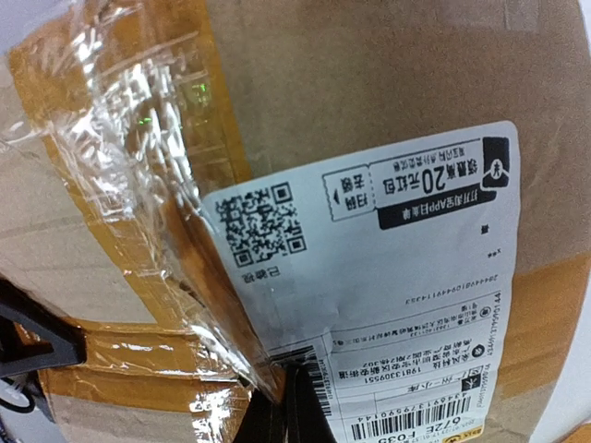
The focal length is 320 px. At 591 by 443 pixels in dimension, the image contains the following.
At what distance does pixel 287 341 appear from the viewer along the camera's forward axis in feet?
0.304

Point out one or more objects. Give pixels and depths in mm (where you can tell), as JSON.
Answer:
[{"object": "crinkled clear tape", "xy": [138, 166]}, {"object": "label", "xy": [388, 258], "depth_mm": 82}]

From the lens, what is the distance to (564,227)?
7.7cm

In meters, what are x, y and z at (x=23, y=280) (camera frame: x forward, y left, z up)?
(0.108, 0.121, -0.027)

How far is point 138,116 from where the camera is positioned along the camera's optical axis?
7.2 cm

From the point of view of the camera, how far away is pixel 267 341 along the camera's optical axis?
9.3 cm

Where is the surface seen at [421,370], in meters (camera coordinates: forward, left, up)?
(0.097, -0.047, -0.053)

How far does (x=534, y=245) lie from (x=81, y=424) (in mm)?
248

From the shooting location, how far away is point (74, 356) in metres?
0.116

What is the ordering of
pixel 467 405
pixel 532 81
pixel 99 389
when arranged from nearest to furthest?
1. pixel 532 81
2. pixel 467 405
3. pixel 99 389

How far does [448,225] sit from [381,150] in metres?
0.028

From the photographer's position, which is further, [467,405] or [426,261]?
[467,405]

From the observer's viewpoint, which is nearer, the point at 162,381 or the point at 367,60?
the point at 367,60

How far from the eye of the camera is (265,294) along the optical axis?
0.288ft

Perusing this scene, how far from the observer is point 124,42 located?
2.55 inches

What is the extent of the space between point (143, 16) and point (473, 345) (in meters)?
0.143

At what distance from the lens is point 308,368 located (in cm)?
9.7

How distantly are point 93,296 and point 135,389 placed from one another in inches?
2.10
